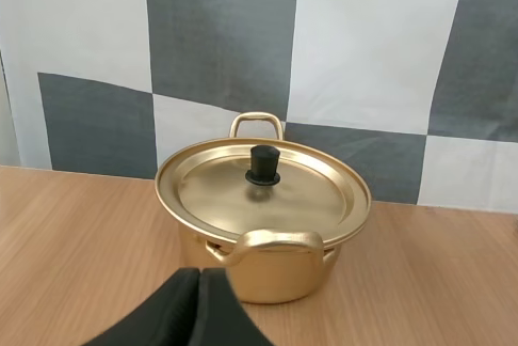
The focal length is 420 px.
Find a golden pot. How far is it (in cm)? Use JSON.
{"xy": [276, 217], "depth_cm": 29.3}
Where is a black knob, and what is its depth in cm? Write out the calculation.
Position in the image: (262, 174)
Endpoints: (262, 145), (262, 185)
Span in the image = 185 - 145 = 40 px
Real span: about 3.1 cm
Distance from the camera = focal length * real span / span in the image = 420 * 3.1 / 40 = 32.5 cm
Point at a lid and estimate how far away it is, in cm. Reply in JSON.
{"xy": [224, 188], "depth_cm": 32.1}
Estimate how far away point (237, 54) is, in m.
0.433
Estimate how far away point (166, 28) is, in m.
0.435
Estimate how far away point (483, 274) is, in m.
0.365
